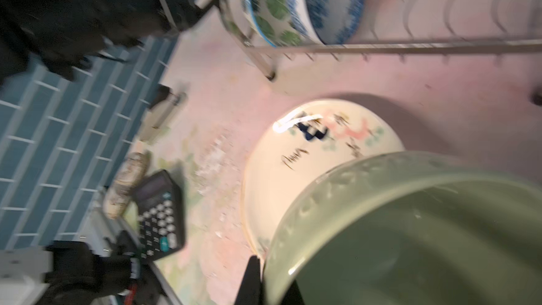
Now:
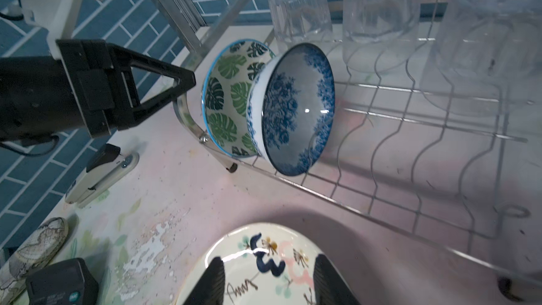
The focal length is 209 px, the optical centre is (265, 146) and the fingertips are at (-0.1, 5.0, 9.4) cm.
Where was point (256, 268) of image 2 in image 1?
[304, 139]
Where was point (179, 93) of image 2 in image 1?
[221, 1]
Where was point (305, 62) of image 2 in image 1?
out of view
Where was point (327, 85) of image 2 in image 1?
out of view
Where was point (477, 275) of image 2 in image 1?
[507, 100]
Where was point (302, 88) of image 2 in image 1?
out of view
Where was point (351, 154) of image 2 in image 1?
[383, 30]
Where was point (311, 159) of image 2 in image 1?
[347, 35]
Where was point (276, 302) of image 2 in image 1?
[324, 156]
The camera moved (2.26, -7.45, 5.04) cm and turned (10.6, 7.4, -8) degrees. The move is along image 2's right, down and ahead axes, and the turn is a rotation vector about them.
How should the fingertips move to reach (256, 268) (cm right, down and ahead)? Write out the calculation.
In image 1: (304, 139)
Lens distortion: small, but non-square pixels can throw off triangulation
Estimated depth: about 22.2 cm
Right of the camera: about -1.0 cm
Down from the camera: about 12.1 cm
From the fingertips = (right, down, depth) - fingertips = (-1.0, 12.1, 22.2) - (-0.1, 5.0, 9.4) = (-0.9, 7.1, 12.8) cm
Between the fingers? no
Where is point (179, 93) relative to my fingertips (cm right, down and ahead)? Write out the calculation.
In image 1: (221, 1)
Lens distortion: small, but non-square pixels can throw off triangulation
Estimated depth: about 22.0 cm
Right of the camera: about -9.1 cm
Down from the camera: about -5.2 cm
From the fingertips = (right, down, depth) - fingertips = (-9.1, -5.2, 22.0) - (-0.1, 5.0, 9.4) = (-9.0, -10.2, 12.6) cm
Between the fingers? no
